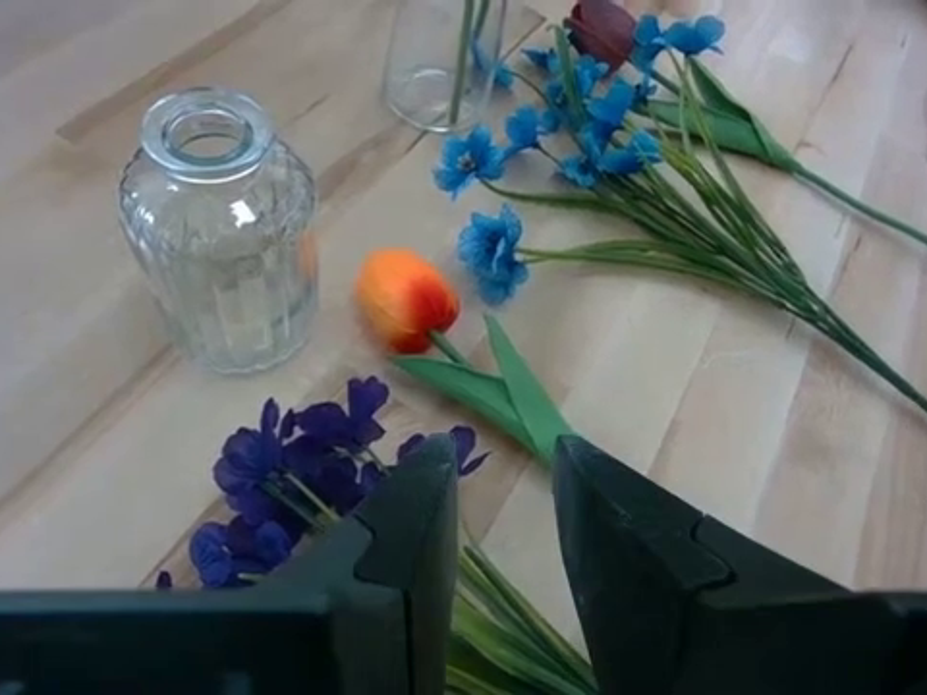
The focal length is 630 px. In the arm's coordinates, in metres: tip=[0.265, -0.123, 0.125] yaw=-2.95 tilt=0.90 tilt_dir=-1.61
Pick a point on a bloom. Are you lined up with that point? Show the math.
Bloom: at (491, 234)
Where the gripper would land if lowered straight down: (383, 583)
Gap right in the picture ~ 0.034 m
Gap up in the picture ~ 0.140 m
Picture right, in the arm's axes = (cos(yaw), sin(yaw)) = (cos(-2.95), sin(-2.95)) = (-0.982, -0.190)
Picture up, in the arm's axes = (-sin(yaw), cos(yaw)) = (0.190, -0.982)
Move = gap right * picture right + gap up * picture up = 0.034 * (-0.982, -0.190) + 0.140 * (0.190, -0.982) = (-0.007, -0.144) m
New position = tip + move = (0.265, -0.123) + (-0.007, -0.144) = (0.258, -0.267) m
Distance to move = sqrt((-0.007)**2 + (-0.144)**2) = 0.144 m
Lined up (within 0.02 m)? 0.144 >= 0.02, so no
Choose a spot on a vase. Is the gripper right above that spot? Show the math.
Vase: at (443, 56)
Where the gripper would land if lowered straight down: (383, 583)
Gap right in the picture ~ 0.019 m
Gap up in the picture ~ 0.293 m
Picture right, in the arm's axes = (cos(yaw), sin(yaw)) = (cos(-2.95), sin(-2.95)) = (-0.982, -0.190)
Picture up, in the arm's axes = (-sin(yaw), cos(yaw)) = (0.190, -0.982)
Move = gap right * picture right + gap up * picture up = 0.019 * (-0.982, -0.190) + 0.293 * (0.190, -0.982) = (0.037, -0.291) m
New position = tip + move = (0.265, -0.123) + (0.037, -0.291) = (0.302, -0.414) m
Distance to move = sqrt(0.037**2 + (-0.291)**2) = 0.293 m
Lined up (within 0.02 m)? 0.293 >= 0.02, so no
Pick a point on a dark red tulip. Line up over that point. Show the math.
Dark red tulip: at (593, 35)
Where the gripper would land if lowered straight down: (383, 583)
Gap right in the picture ~ 0.100 m
Gap up in the picture ~ 0.298 m
Picture right, in the arm's axes = (cos(yaw), sin(yaw)) = (cos(-2.95), sin(-2.95)) = (-0.982, -0.190)
Picture up, in the arm's axes = (-sin(yaw), cos(yaw)) = (0.190, -0.982)
Move = gap right * picture right + gap up * picture up = 0.100 * (-0.982, -0.190) + 0.298 * (0.190, -0.982) = (-0.042, -0.312) m
New position = tip + move = (0.265, -0.123) + (-0.042, -0.312) = (0.223, -0.435) m
Distance to move = sqrt((-0.042)**2 + (-0.312)**2) = 0.315 m
Lined up to begin with (within 0.02 m)? 0.315 >= 0.02, so no
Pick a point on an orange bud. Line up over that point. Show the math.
Orange bud: at (404, 292)
Where the gripper would land if lowered straight down: (383, 583)
Gap right in the picture ~ -0.002 m
Gap up in the picture ~ 0.103 m
Picture right, in the arm's axes = (cos(yaw), sin(yaw)) = (cos(-2.95), sin(-2.95)) = (-0.982, -0.190)
Picture up, in the arm's axes = (-sin(yaw), cos(yaw)) = (0.190, -0.982)
Move = gap right * picture right + gap up * picture up = -0.002 * (-0.982, -0.190) + 0.103 * (0.190, -0.982) = (0.022, -0.101) m
New position = tip + move = (0.265, -0.123) + (0.022, -0.101) = (0.287, -0.224) m
Distance to move = sqrt(0.022**2 + (-0.101)**2) = 0.103 m
Lined up to begin with (within 0.02 m)? 0.103 >= 0.02, so no
